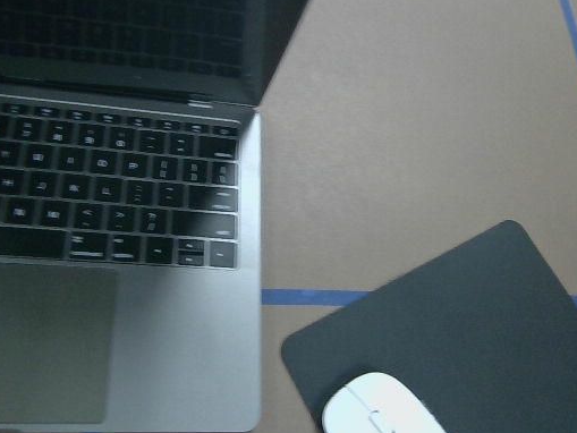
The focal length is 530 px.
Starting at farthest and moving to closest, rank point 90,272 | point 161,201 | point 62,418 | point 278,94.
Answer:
point 278,94 → point 161,201 → point 90,272 → point 62,418

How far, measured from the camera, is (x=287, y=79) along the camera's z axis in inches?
15.45

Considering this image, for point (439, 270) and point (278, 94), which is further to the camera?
point (278, 94)

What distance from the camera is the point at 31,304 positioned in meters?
0.290

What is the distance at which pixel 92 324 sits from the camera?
11.52 inches

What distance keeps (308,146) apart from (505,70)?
195mm

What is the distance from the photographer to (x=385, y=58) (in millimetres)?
421

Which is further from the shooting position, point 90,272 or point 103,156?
point 103,156

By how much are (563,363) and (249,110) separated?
273mm

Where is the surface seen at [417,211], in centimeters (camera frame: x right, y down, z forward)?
(9.2, -0.4, 37.6)

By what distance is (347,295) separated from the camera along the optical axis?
34.0 centimetres

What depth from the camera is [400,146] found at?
0.393 m

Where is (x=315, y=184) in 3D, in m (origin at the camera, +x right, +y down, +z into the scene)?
(0.019, -0.022, 0.365)

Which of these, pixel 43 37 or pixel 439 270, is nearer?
pixel 43 37

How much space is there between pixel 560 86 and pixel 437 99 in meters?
0.122

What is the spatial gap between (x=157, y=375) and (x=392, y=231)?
18.0 centimetres

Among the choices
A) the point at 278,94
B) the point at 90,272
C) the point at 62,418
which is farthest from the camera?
the point at 278,94

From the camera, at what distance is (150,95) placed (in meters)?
0.353

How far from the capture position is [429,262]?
1.185 feet

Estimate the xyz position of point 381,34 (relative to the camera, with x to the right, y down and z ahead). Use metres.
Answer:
(0.076, -0.148, 0.430)

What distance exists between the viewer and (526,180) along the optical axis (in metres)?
0.407

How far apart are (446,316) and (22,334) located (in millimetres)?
257

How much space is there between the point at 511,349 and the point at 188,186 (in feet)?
0.779
